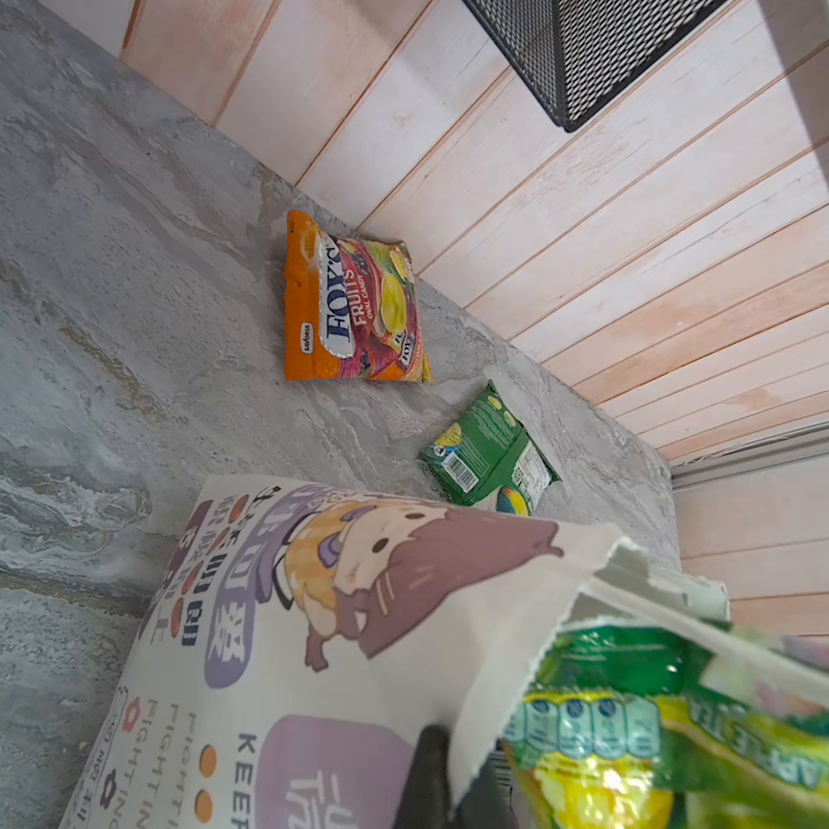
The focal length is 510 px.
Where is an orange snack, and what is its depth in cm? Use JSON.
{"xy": [350, 301], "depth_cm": 41.4}
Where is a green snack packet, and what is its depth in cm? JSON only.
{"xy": [486, 461], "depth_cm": 49.8}
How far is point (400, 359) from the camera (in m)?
0.453
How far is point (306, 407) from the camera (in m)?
0.402
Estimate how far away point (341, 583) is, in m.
0.132
